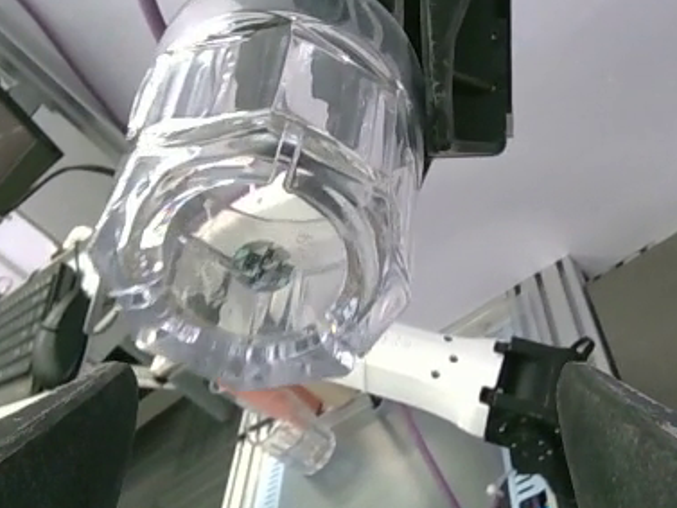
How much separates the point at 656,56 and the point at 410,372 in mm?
427

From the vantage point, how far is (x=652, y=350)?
64.8cm

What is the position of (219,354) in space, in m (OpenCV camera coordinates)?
(-0.025, 0.022, 0.151)

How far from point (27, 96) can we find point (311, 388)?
1.616ft

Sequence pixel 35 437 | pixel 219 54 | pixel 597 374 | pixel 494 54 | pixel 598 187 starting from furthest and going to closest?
pixel 598 187
pixel 494 54
pixel 219 54
pixel 597 374
pixel 35 437

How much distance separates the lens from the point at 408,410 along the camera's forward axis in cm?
85.9

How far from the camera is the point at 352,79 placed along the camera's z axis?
0.527 ft

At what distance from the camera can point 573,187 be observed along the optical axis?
794mm

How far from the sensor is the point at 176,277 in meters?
0.144

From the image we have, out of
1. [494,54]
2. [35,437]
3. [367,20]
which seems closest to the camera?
[35,437]

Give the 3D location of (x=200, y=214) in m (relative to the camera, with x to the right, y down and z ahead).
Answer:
(-0.026, -0.008, 0.137)

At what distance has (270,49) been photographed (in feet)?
0.509

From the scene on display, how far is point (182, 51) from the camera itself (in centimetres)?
16.3

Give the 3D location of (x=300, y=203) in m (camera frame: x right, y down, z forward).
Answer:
(-0.007, -0.009, 0.134)

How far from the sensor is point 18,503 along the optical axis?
98 millimetres

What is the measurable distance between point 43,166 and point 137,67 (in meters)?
0.163

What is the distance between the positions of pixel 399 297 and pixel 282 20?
0.069 meters

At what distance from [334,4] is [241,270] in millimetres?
76

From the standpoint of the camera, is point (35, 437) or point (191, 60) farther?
point (191, 60)

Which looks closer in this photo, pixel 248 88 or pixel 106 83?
pixel 248 88

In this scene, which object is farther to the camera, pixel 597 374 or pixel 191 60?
pixel 191 60

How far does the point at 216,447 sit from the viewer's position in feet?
8.975

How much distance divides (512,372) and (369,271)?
42.2 cm
